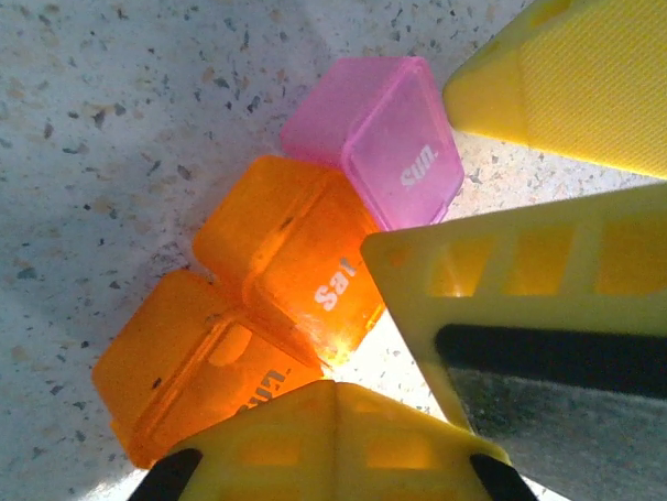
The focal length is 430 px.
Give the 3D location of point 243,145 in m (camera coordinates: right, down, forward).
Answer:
(-0.020, -0.024, 0.096)

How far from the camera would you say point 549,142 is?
11.1 centimetres

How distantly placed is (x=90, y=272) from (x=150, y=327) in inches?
0.70

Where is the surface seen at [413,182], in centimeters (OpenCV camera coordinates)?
(1.7, -1.5, 9.1)

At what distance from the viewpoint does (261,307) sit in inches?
3.10

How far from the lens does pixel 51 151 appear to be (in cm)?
7.8

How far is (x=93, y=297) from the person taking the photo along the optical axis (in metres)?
0.085

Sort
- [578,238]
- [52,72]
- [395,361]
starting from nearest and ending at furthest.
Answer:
[578,238]
[52,72]
[395,361]

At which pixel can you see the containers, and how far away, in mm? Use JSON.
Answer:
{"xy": [290, 256], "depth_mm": 78}

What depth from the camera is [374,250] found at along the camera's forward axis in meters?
0.079

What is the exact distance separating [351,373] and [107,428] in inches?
2.37

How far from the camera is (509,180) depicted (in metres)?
0.142

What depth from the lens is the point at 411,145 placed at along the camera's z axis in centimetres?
8.8

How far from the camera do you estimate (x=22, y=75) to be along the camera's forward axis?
0.246ft

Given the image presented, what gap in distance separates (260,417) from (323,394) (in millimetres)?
13

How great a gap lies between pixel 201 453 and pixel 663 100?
113 millimetres

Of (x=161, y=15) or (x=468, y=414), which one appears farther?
(x=161, y=15)

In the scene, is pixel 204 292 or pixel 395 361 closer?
pixel 204 292
